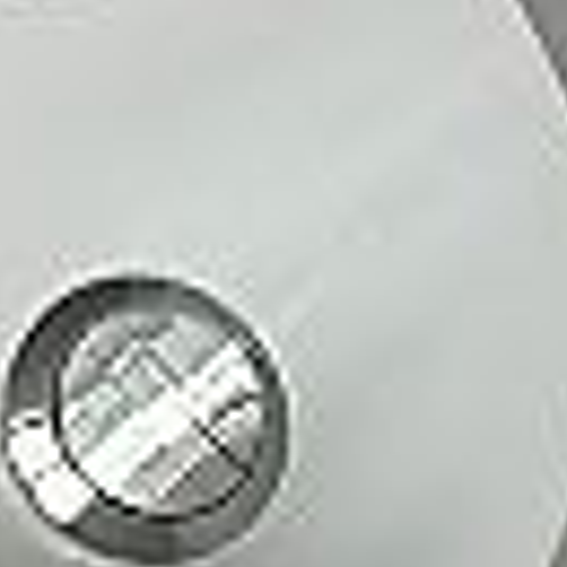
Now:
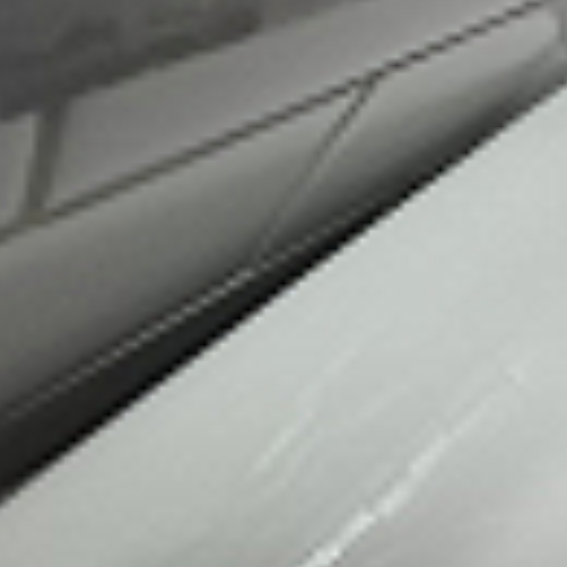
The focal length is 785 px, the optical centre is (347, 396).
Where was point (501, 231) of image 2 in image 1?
out of view
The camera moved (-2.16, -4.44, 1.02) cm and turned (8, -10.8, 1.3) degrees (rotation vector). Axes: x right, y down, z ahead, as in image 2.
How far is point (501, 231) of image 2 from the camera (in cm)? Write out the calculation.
Match in image 1: out of view, so can't triangulate
Depth ≈ 21.5 cm
